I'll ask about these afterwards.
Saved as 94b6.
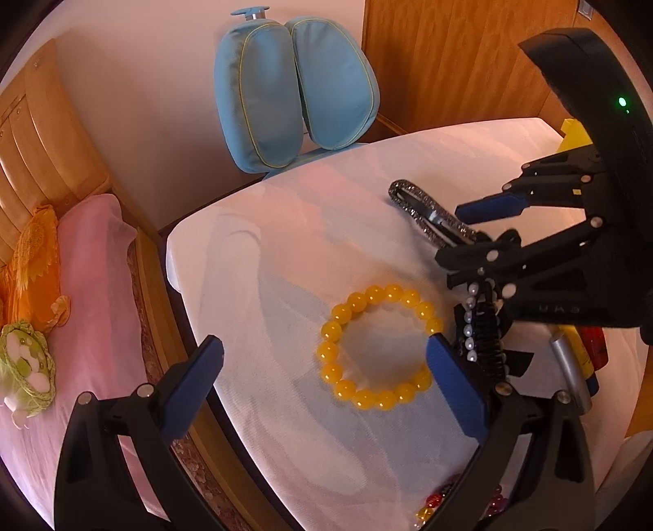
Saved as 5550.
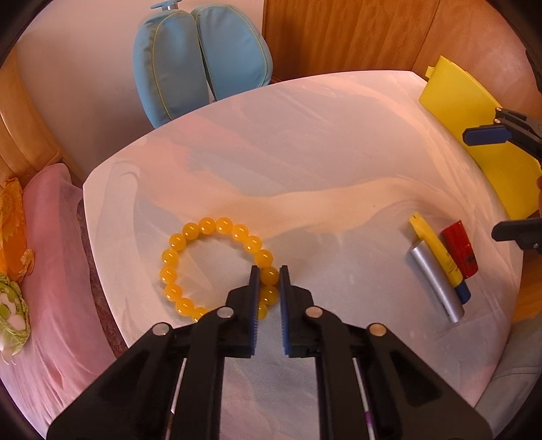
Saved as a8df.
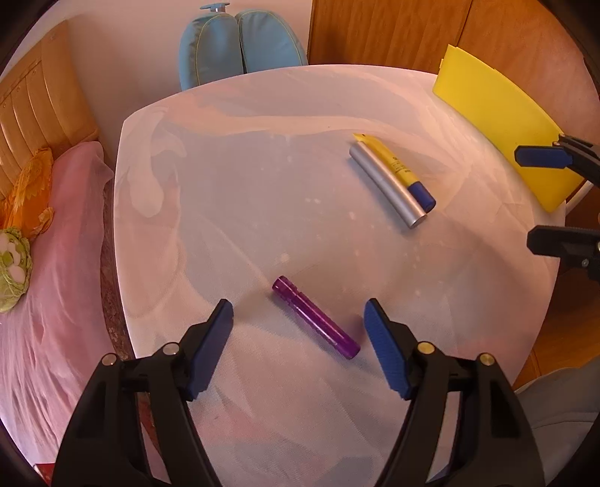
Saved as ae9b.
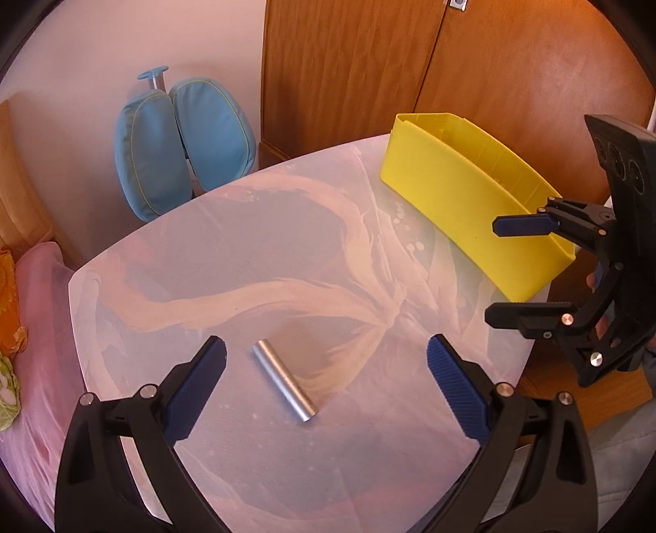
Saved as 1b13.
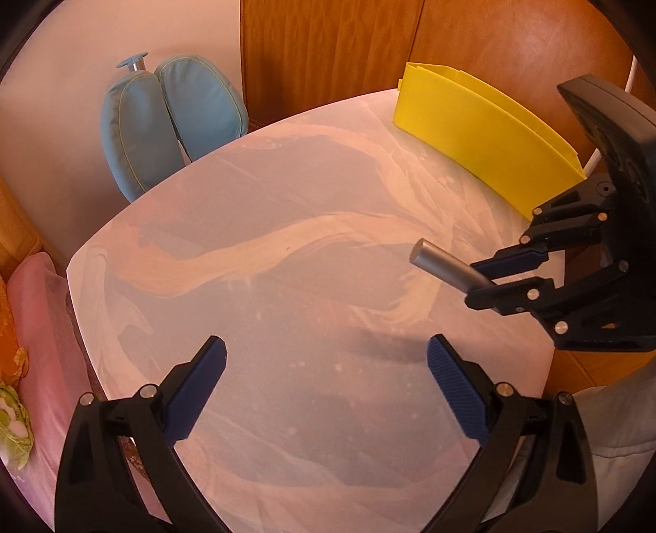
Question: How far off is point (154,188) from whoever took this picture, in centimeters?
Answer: 24.6 cm.

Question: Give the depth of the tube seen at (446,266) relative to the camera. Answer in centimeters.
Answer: 13.7 cm.

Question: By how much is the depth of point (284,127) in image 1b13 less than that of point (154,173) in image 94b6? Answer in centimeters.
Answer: 40.9 cm.

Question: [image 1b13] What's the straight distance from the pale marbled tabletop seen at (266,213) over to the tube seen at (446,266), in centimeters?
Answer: 17.3 cm.

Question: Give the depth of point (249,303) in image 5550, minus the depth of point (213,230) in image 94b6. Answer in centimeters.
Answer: -8.6 cm.

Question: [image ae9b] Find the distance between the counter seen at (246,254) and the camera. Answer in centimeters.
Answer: 28.7 cm.

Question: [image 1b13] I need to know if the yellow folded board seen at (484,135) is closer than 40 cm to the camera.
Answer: Yes.

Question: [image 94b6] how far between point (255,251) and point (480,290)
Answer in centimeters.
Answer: 14.5 cm.

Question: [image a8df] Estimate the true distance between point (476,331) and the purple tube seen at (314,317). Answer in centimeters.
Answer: 12.2 cm.

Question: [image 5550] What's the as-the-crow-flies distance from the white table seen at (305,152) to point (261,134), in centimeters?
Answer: 4.5 cm.

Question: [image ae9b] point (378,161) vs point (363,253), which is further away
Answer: Point (378,161).

